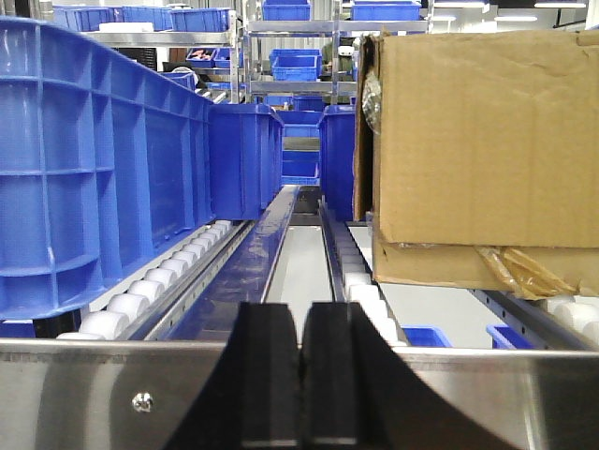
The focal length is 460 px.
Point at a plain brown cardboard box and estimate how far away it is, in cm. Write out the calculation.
Pixel: (477, 150)
Edges: (476, 34), (476, 288)
Size in the image = 288 - 34 = 254 px
Real size ~ 18.7 cm
Distance = focal length * real size / size in the image = 460 * 18.7 / 254 = 33.9 cm
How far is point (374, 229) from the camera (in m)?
0.363
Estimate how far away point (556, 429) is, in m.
0.211
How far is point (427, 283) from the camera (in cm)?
36.8
